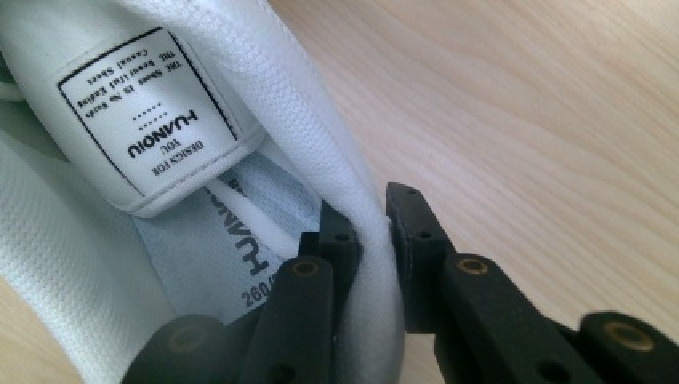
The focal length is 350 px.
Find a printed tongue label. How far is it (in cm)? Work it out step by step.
Location: (148, 104)
Edge pixels: (98, 145), (205, 75)
Size in the image = √((205 − 98)² + (145 − 75)²) = 128 px
Actual size ≈ 4.7 cm
Distance = focal length × actual size / size in the image = 350 × 4.7 / 128 = 12.9 cm
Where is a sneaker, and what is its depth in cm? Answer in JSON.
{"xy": [188, 138], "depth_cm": 12.8}
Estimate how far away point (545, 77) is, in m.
0.199
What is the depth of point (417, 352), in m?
0.200
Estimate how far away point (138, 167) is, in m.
0.129
